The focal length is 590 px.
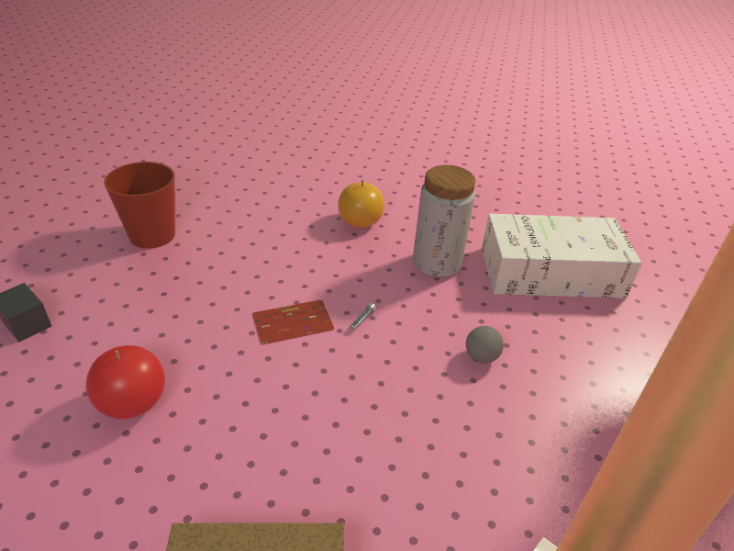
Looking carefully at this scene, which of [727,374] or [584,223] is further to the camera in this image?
[584,223]

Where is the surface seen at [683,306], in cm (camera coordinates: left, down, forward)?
(-39.9, 3.9, 74.7)

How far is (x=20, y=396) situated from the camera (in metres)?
0.591

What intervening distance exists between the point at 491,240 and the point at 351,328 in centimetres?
22.5

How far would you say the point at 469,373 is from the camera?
64.4cm

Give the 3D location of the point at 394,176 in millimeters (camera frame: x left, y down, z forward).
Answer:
(-44, -160, 960)

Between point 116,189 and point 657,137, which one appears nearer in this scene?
point 116,189

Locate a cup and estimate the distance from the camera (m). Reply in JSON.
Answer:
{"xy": [145, 209], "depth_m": 0.737}

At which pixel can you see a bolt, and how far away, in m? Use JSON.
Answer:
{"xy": [363, 316], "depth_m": 0.692}

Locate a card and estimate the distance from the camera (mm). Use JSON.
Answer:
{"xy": [292, 321], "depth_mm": 690}

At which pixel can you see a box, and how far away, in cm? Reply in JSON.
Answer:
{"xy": [559, 256], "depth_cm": 71.7}

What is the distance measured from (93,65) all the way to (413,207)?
82.1 centimetres

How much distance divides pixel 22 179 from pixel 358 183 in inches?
20.36

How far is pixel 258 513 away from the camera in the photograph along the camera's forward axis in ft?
1.670

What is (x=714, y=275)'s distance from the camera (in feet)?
0.695

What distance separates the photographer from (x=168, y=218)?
2.526ft

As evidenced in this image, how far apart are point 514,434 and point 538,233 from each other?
279 millimetres

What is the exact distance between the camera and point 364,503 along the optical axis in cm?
52.1

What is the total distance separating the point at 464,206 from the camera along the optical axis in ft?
2.284

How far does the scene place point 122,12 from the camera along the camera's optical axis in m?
1.543

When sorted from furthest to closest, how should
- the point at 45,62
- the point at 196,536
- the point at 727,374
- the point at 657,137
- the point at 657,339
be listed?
1. the point at 45,62
2. the point at 657,137
3. the point at 657,339
4. the point at 196,536
5. the point at 727,374
